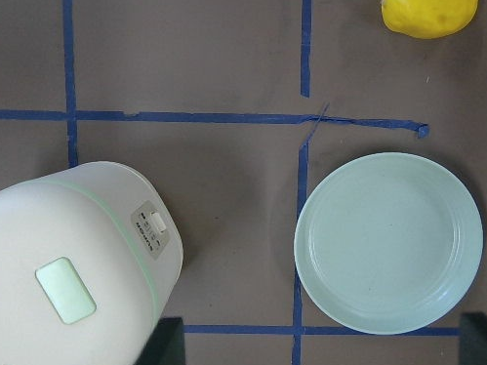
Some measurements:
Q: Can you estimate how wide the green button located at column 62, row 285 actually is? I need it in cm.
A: Best guess: 2.6 centimeters.
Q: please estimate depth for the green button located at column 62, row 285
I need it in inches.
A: Estimated at 12.2 inches.
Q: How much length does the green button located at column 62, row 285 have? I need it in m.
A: Looks like 0.044 meters.
